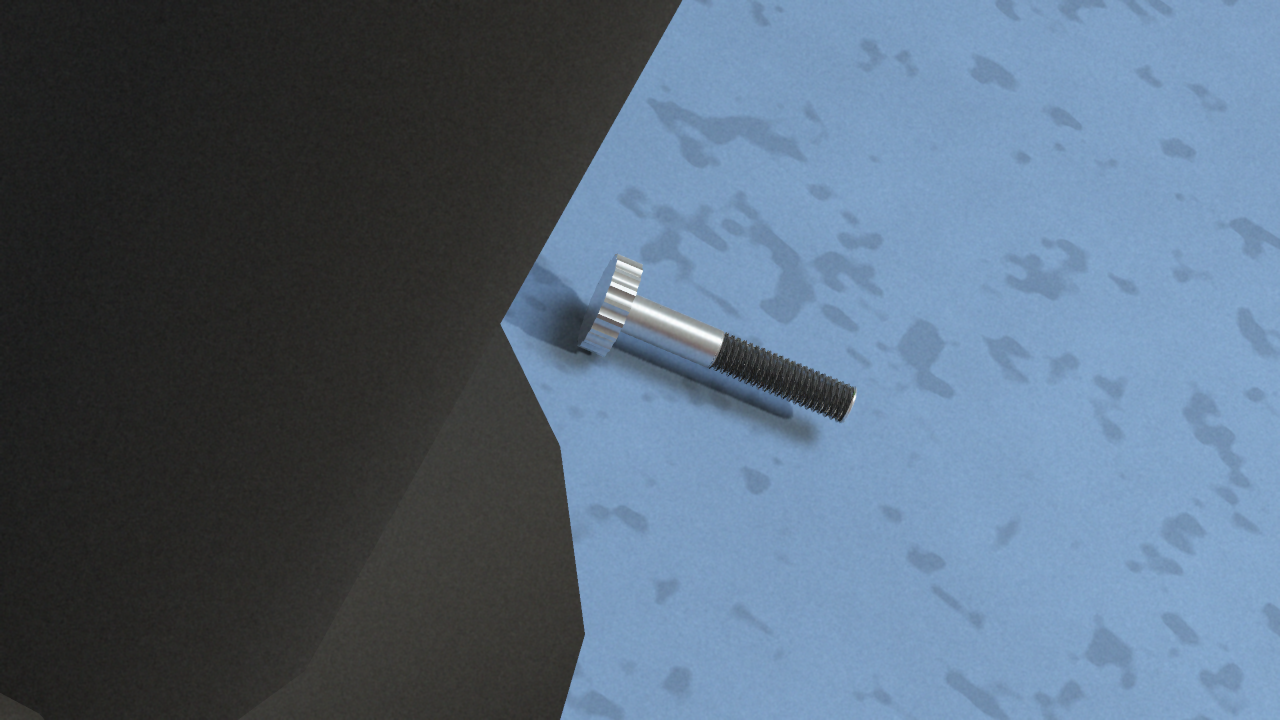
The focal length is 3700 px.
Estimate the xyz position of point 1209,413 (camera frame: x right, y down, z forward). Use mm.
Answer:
(89, 8, 579)

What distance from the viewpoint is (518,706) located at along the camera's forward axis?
1.045ft

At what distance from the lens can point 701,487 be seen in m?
0.520

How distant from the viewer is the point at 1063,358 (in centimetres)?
57.4

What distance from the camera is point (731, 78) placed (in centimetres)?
59.1

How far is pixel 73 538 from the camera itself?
26.0 centimetres

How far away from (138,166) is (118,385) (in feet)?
0.065

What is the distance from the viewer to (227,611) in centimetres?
27.2

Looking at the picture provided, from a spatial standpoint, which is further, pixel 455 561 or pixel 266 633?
pixel 455 561

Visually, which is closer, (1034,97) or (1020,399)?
(1020,399)

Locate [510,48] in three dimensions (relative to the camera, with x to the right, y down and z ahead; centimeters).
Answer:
(-0.8, -2.0, 23.4)

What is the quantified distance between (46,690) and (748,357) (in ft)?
0.872

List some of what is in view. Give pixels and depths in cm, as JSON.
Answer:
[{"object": "bolt", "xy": [702, 343], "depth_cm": 52.7}]

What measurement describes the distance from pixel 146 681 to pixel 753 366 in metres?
0.261

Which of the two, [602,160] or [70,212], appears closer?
[70,212]

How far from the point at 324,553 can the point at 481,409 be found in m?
0.039

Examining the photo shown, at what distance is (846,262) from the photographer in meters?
0.569

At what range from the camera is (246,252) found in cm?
24.1
